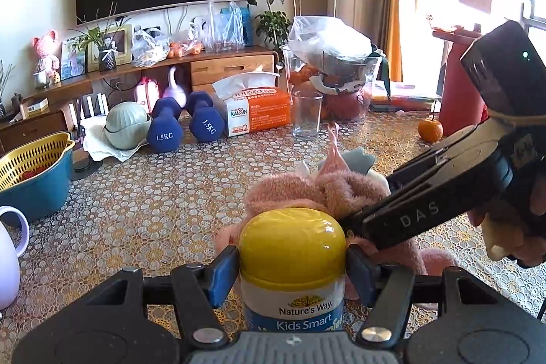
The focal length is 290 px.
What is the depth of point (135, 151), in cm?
44.8
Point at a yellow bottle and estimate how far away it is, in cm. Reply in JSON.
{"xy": [292, 251], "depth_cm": 12.4}
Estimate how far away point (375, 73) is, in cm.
56.2
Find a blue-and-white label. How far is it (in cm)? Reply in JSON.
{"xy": [315, 309], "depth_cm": 12.6}
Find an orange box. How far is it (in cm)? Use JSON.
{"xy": [256, 109], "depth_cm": 50.7}
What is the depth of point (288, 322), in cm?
12.5
